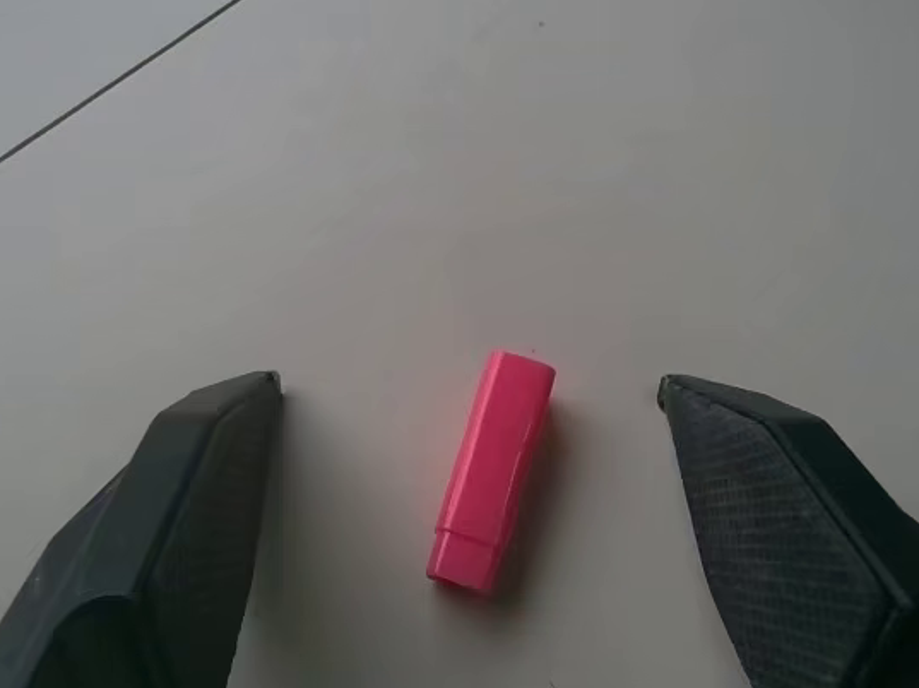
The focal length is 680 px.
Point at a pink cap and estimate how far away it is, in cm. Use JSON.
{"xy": [474, 522], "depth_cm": 8.5}
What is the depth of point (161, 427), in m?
0.073
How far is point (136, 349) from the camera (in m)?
0.106
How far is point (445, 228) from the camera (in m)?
0.114
